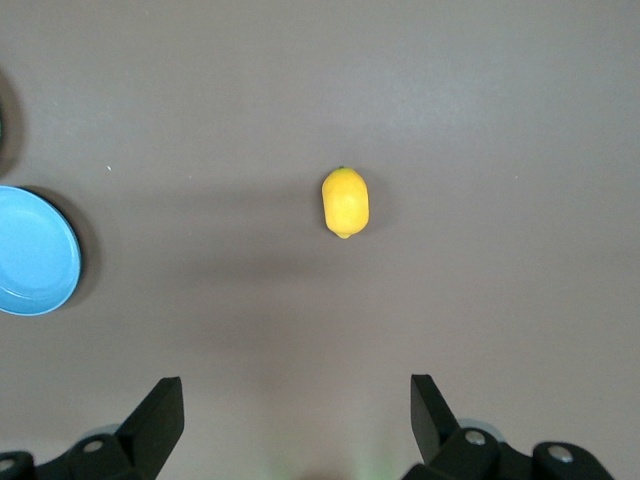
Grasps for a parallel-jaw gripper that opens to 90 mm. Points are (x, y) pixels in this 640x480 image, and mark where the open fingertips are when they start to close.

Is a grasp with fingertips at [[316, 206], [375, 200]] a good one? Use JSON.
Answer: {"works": true}

